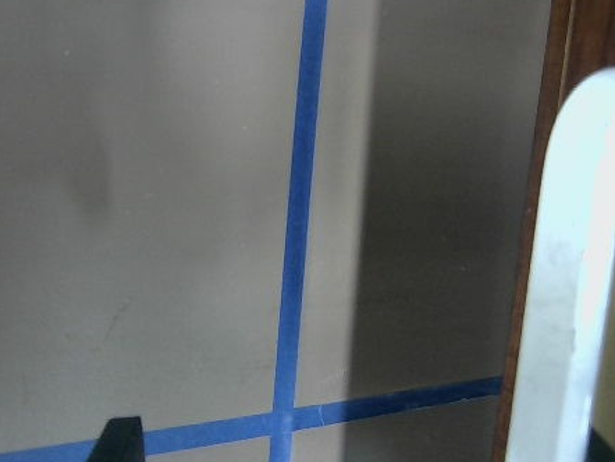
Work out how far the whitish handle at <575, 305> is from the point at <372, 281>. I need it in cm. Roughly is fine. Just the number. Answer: 16
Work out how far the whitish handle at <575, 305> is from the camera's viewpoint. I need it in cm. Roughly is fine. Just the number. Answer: 12
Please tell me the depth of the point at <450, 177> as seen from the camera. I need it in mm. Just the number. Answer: 294
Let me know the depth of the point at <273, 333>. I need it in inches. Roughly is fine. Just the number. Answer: 10
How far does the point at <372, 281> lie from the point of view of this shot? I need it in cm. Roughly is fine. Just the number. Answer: 28
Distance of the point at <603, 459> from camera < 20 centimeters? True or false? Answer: true
